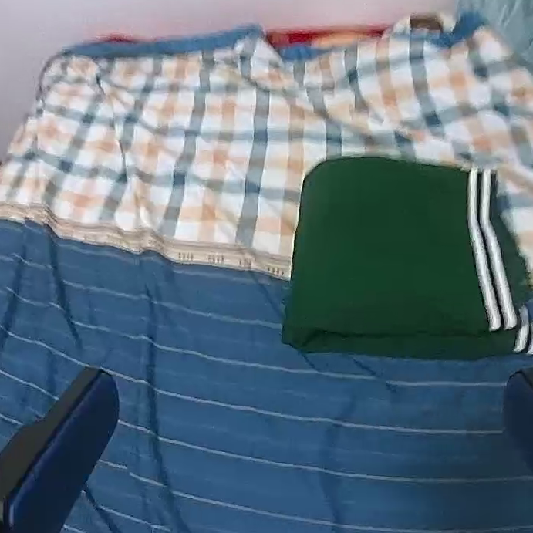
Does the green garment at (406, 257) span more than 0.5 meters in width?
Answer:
No.
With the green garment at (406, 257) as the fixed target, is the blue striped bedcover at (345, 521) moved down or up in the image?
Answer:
Up.
